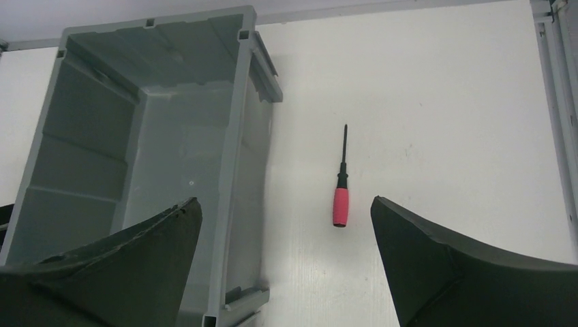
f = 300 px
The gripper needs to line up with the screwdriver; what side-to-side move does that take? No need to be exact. The side offset from the fingertips to the screwdriver works out to 0.08 m to the right.
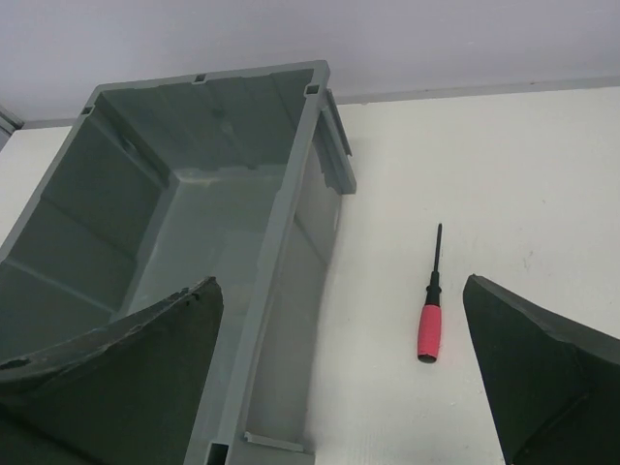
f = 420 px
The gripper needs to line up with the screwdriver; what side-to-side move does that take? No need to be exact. The side offset from the fingertips to the screwdriver works out to 0.09 m to the right.
